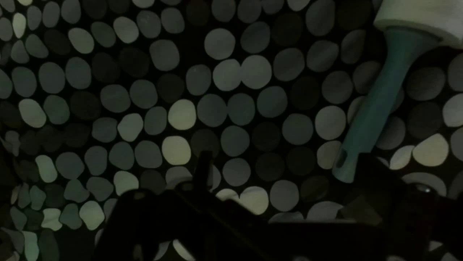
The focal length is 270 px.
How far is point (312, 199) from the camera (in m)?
0.26
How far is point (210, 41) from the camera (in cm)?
23.8
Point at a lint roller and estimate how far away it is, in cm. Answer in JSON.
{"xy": [420, 24], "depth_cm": 18.9}
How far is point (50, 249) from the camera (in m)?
0.30
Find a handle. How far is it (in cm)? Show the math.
Pixel: (410, 42)
Opposite edges: (335, 161), (416, 30)
Size in pixels = sqrt((416 - 335)**2 + (161 - 30)**2) = 154 px
True size ~ 12.3 cm
Depth = focal length * true size / size in pixels = 270 * 12.3 / 154 = 21.6 cm
